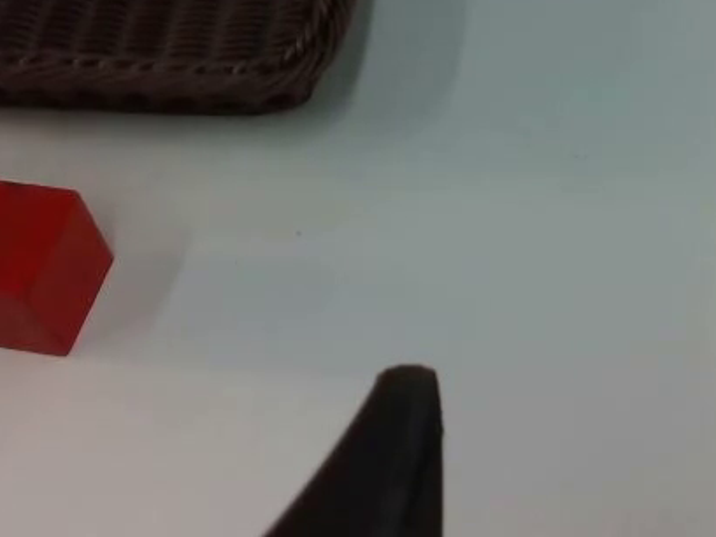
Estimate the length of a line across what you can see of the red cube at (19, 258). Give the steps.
Physical size: about 6.5 cm
Edge pixels: (8, 347), (29, 185)
Size in the image = sqrt((29 - 8)^2 + (347 - 185)^2) = 163 px
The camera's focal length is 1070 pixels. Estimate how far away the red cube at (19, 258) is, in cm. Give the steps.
Distance = focal length * physical size / size in the image = 1070 * 6.5 / 163 = 42.7 cm
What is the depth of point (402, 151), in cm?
49.5
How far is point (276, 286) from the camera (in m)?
0.450
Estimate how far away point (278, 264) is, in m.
0.457
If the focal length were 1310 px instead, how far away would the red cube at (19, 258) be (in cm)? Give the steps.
Distance = focal length * physical size / size in the image = 1310 * 6.5 / 163 = 52.2 cm
